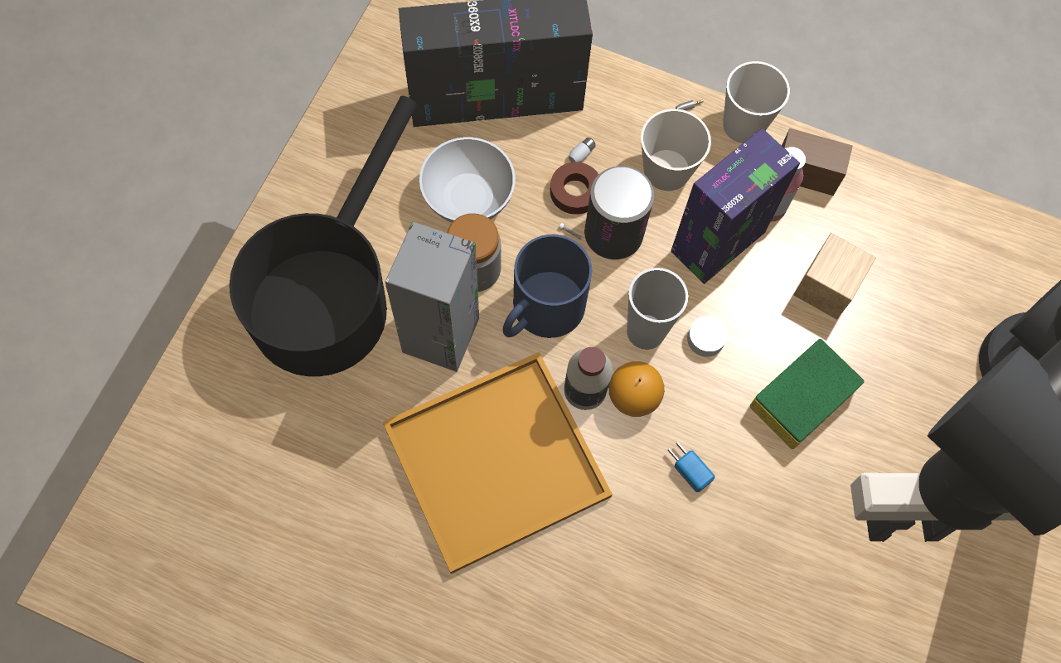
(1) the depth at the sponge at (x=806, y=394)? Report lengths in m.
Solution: 1.26 m
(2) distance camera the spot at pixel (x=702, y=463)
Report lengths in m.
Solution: 1.25 m
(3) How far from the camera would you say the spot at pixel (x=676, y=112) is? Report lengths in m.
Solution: 1.36 m
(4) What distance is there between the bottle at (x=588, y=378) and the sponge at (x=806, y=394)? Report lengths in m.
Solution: 0.26 m
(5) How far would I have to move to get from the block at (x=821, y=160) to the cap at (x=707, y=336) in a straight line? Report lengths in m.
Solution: 0.27 m
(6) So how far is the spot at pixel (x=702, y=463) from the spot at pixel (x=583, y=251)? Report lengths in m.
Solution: 0.28 m
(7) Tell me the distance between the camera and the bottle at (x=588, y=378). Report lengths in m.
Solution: 1.21 m
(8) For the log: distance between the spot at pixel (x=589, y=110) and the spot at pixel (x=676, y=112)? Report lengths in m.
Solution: 0.13 m
